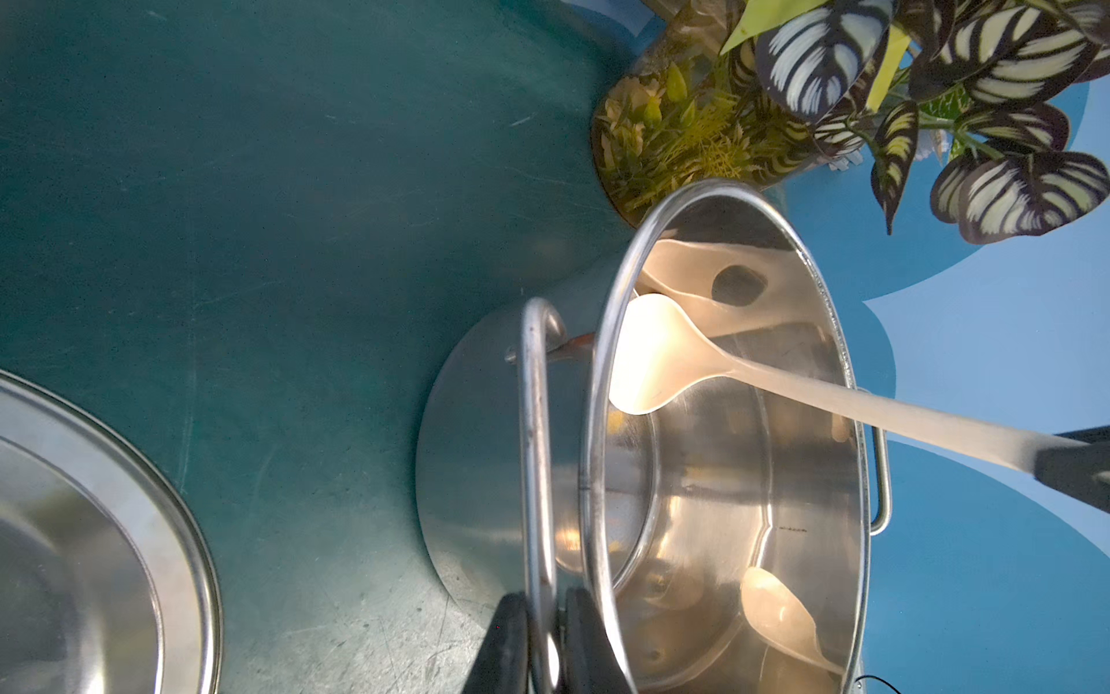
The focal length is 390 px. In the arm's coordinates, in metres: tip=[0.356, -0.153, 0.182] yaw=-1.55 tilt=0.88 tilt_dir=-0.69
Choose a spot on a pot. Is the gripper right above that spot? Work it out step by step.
Pot: pixel (721, 480)
Where the gripper would land: (550, 584)
Gap right in the picture ≈ 0.256 m
Gap up in the picture ≈ -0.005 m (as if seen from straight overhead; perspective puts the point's pixel above the landing spot)
Picture right, in the arm's axes = (cos(yaw), sin(yaw)) = (cos(-1.55), sin(-1.55)) = (0.021, -1.000)
Picture up, in the arm's axes = (-sin(yaw), cos(yaw)) = (1.000, 0.021)
Move = gap right * picture right + gap up * picture up = 0.256 * (0.021, -1.000) + (-0.005) * (1.000, 0.021) = (0.000, -0.256) m
New position = tip + move = (0.356, -0.153) + (0.000, -0.256) = (0.356, -0.409) m
Distance to move = sqrt(0.000^2 + (-0.256)^2) = 0.256 m
Lined up (within 0.02 m)? 0.256 >= 0.02, so no
